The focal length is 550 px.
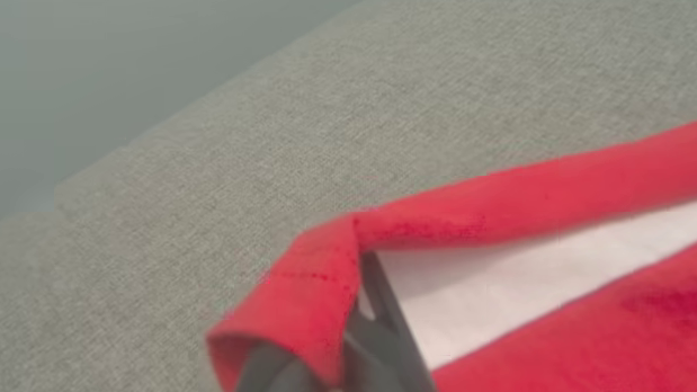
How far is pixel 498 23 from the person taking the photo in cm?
25.2

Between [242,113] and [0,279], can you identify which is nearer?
[0,279]

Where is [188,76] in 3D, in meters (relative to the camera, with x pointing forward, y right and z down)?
(0.488, -0.143, -0.106)

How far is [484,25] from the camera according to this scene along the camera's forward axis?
25.2cm

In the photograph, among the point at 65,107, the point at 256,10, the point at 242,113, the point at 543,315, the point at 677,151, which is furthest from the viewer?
the point at 256,10

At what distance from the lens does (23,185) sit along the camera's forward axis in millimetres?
422

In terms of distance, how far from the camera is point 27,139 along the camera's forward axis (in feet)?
1.338

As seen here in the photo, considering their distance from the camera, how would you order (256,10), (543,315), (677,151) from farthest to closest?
1. (256,10)
2. (677,151)
3. (543,315)

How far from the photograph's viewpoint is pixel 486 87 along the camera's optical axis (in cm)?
22.1

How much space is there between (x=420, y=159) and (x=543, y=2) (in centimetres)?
12.1

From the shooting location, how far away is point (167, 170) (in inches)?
8.28

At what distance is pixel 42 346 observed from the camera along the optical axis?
0.535ft

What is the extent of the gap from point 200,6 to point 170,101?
0.087m

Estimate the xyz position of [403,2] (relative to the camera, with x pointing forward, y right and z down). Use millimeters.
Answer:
(277, 27, -97)

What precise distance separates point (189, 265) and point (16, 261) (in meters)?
0.064

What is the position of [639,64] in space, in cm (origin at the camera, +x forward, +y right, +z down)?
(22.2, 11.6, -5.3)

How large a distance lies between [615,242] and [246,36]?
42.0 cm

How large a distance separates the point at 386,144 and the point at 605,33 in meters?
0.115

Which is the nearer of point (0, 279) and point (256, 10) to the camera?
point (0, 279)

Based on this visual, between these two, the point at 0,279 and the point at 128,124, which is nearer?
the point at 0,279

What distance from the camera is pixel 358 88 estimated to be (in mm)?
231

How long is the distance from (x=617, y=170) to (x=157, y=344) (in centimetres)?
15.0

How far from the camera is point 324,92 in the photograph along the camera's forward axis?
232mm
